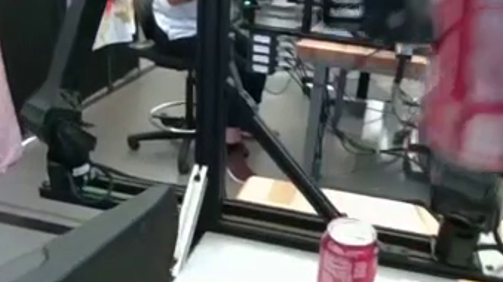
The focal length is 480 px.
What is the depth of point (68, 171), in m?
0.745
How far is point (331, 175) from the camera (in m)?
2.648
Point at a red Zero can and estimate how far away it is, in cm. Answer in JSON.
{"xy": [350, 241], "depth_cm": 51.6}
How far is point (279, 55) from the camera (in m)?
2.111
